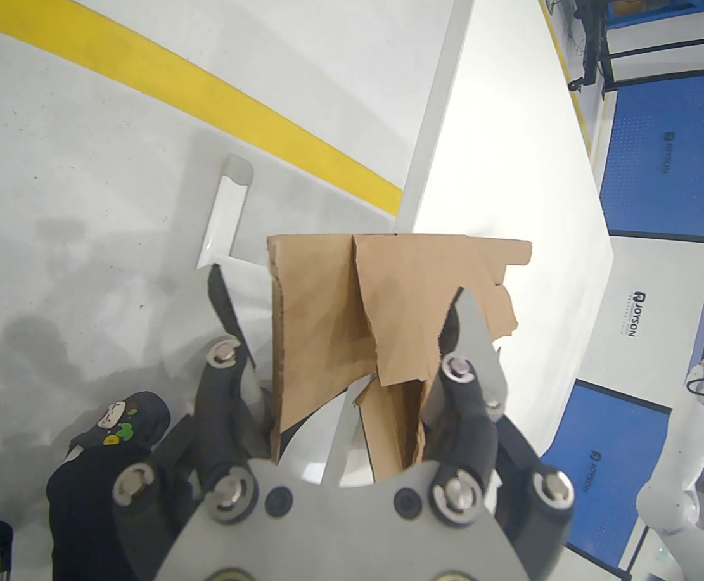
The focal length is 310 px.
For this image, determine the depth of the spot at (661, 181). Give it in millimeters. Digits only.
2632
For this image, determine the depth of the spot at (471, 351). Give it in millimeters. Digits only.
101
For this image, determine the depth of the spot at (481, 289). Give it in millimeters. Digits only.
203
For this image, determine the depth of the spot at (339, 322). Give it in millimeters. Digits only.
118
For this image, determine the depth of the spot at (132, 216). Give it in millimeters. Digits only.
565
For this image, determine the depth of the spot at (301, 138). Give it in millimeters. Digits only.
782
